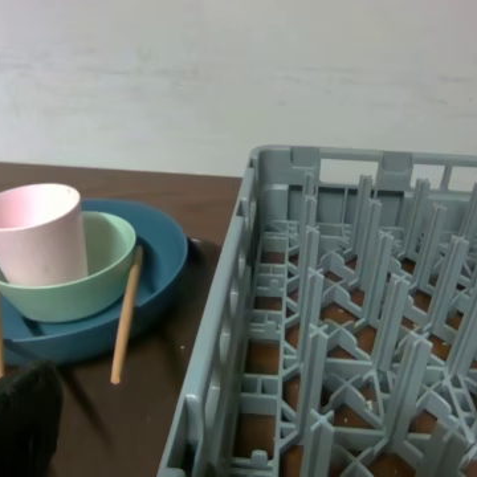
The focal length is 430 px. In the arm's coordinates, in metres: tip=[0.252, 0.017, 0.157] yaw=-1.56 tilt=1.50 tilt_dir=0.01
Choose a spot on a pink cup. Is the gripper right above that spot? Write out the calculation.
Pink cup: pixel (48, 224)
Going straight down, the gripper lands: below the picture
Offset right in the picture: about -0.153 m
Offset up in the picture: about 0.202 m
Picture right, in the arm's axes = (cos(yaw), sin(yaw)) = (cos(-1.56), sin(-1.56)) = (0.011, -1.000)
Picture up, in the arm's axes = (-sin(yaw), cos(yaw)) = (1.000, 0.011)
Move = offset right * picture right + offset up * picture up = -0.153 * (0.011, -1.000) + 0.202 * (1.000, 0.011) = (0.200, 0.155) m
New position = tip + move = (0.252, 0.017) + (0.200, 0.155) = (0.452, 0.172) m
Distance to move = sqrt(0.200^2 + 0.155^2) = 0.253 m
Lined up (within 0.02 m)? 0.253 >= 0.02, so no
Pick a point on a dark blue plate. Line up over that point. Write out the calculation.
Dark blue plate: pixel (72, 342)
Going straight down, the gripper lands: below the picture
Offset right in the picture: about -0.126 m
Offset up in the picture: about 0.147 m
Picture right, in the arm's axes = (cos(yaw), sin(yaw)) = (cos(-1.56), sin(-1.56)) = (0.011, -1.000)
Picture up, in the arm's axes = (-sin(yaw), cos(yaw)) = (1.000, 0.011)
Move = offset right * picture right + offset up * picture up = -0.126 * (0.011, -1.000) + 0.147 * (1.000, 0.011) = (0.146, 0.128) m
New position = tip + move = (0.252, 0.017) + (0.146, 0.128) = (0.398, 0.145) m
Distance to move = sqrt(0.146^2 + 0.128^2) = 0.194 m
Already lined up (within 0.02 m)? 0.194 >= 0.02, so no
